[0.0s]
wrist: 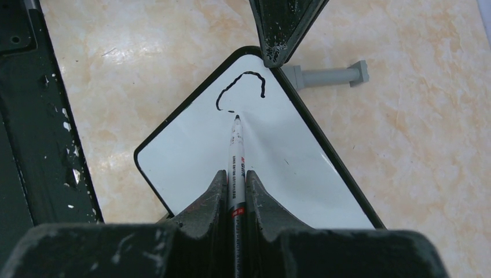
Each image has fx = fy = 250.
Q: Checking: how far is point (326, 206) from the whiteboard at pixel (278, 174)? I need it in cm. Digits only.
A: 4.4
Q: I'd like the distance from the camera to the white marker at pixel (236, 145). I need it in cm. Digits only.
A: 15.5
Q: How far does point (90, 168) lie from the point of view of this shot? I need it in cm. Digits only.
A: 30.3
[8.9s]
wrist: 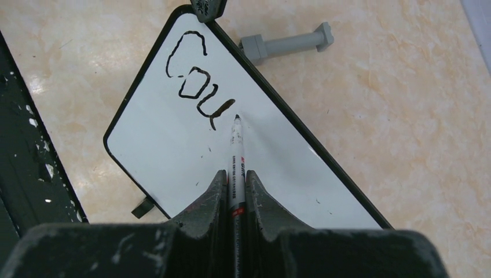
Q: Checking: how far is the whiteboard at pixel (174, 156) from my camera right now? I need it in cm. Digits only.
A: 24.7
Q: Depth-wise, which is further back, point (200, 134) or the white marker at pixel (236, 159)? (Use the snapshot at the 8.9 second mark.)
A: point (200, 134)
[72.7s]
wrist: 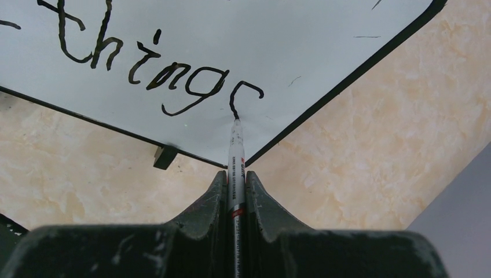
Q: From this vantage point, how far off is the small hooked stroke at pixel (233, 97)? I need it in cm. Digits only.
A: 17.3
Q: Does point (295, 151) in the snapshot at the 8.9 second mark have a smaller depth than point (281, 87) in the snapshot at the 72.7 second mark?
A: No.
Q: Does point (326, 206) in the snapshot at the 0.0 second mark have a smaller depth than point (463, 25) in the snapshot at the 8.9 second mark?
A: Yes.
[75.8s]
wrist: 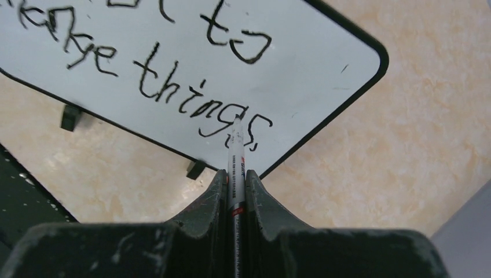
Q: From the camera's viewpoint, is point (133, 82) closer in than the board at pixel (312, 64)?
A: No.
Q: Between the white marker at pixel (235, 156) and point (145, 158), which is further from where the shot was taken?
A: point (145, 158)
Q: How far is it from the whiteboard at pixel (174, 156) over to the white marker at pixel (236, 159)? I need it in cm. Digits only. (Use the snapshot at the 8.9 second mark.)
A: 12.5
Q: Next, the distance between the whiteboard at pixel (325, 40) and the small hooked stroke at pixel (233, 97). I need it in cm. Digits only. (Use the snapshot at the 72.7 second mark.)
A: 6.9
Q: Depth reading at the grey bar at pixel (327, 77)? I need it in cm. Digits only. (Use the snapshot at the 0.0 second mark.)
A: 36.0
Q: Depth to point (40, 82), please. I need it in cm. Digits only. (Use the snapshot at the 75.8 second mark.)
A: 24.4
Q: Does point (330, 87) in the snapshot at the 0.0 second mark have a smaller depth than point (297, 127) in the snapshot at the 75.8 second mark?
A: No.
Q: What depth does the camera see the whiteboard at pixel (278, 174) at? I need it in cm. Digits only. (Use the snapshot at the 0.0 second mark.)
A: 20.3
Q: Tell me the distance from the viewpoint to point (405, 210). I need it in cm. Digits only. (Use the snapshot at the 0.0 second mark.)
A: 39.9
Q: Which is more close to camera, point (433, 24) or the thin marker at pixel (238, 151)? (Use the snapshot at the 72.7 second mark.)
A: thin marker at pixel (238, 151)
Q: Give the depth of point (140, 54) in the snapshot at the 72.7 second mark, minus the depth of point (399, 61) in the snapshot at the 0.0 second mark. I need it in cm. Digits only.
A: -26.6
